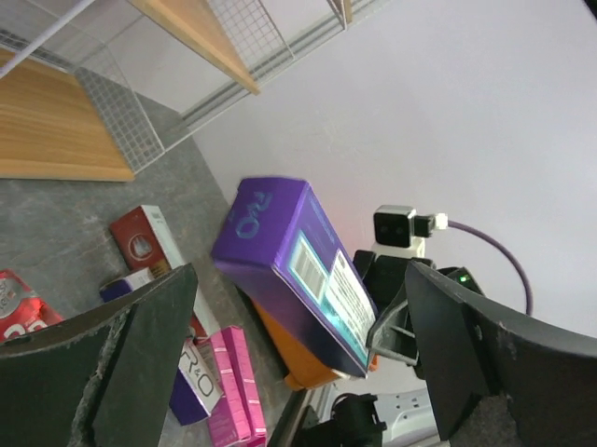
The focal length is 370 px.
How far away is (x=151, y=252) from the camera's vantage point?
1.555 feet

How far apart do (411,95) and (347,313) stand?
0.78m

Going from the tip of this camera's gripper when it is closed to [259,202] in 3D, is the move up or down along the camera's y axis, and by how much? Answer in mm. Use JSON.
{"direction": "up", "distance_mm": 29}

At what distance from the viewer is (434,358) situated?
11.6cm

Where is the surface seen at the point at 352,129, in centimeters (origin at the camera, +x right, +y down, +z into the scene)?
(12.0, -23.6, 90.8)

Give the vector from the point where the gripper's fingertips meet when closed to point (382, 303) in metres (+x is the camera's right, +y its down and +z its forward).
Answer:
(0.080, 0.059, 0.214)

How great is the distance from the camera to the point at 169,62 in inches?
29.35

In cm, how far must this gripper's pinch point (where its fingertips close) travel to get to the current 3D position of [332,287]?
6.2

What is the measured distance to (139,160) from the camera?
0.58 metres

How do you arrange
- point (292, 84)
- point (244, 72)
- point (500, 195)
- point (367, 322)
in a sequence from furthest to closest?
point (292, 84)
point (500, 195)
point (244, 72)
point (367, 322)

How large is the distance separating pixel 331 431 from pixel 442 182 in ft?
1.96

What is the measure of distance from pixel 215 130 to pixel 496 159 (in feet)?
2.30

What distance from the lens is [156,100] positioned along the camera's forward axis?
0.85 meters

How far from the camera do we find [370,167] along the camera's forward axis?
906 millimetres

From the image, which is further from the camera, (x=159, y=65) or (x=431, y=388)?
(x=159, y=65)

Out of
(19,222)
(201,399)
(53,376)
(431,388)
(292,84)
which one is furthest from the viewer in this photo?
(292,84)

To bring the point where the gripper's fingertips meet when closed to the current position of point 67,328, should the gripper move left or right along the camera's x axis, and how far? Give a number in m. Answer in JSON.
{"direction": "left", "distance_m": 0.052}

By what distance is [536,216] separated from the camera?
845 millimetres

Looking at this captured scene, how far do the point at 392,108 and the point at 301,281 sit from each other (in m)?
0.81

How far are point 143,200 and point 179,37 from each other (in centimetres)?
32.8

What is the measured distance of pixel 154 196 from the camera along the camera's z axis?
63.2 centimetres

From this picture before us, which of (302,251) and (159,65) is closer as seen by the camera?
(302,251)

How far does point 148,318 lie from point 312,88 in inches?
35.36

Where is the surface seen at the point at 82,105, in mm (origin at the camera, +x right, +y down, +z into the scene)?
(-334, -180, 546)

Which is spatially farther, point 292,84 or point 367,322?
point 292,84

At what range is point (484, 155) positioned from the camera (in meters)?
0.85

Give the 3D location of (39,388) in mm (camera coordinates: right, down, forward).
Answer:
(-45, 28, 61)
